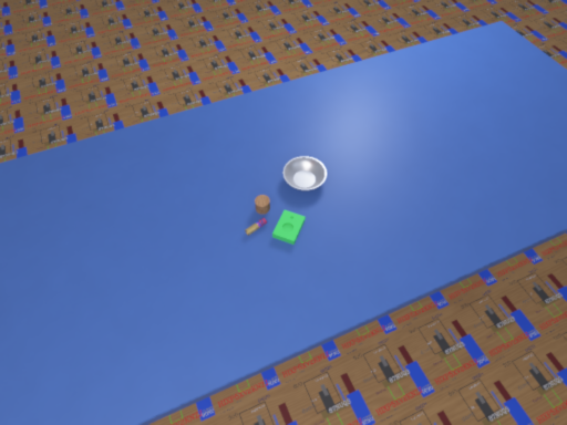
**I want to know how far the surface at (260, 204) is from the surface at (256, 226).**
5cm.

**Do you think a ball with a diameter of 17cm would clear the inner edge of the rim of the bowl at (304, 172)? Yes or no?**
No.

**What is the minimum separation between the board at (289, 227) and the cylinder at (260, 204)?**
3cm.

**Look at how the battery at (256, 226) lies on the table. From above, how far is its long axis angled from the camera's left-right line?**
40°.

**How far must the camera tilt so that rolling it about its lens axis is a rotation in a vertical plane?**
56°.

